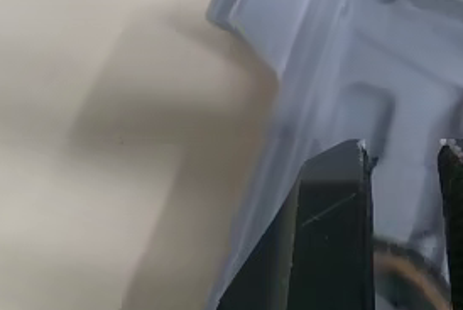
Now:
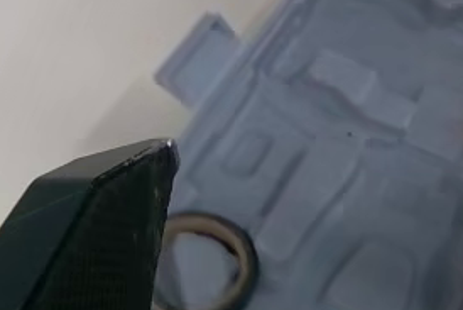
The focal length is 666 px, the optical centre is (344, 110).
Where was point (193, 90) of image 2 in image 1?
[269, 28]
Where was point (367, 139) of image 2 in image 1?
out of view
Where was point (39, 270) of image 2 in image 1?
on the gripper
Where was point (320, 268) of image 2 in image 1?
out of view
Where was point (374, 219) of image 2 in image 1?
out of view
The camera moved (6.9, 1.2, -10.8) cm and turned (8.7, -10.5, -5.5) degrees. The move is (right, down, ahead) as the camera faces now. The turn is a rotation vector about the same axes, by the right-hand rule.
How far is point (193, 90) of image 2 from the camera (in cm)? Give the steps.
Same point in image 1: (269, 28)
Lens distortion: small
With the camera's turn undone = (269, 28) rotated by (-8.7, 10.5, 5.5) degrees = (395, 129)
Shift in x = 395 - 193 = 202 px
Pixels from centre = 395 - 344 = 51 px
Depth = (focal length × move right - pixels from centre × move ahead) / shift = (666 × 6.9 - 51 × (-10.8)) / 202 = (4595.4 - (-550.8)) / 202 = 5146.2 / 202 = 25.5 cm
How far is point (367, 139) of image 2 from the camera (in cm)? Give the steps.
Same point in image 1: out of view, so can't triangulate
Estimated depth ≈ 26.7 cm
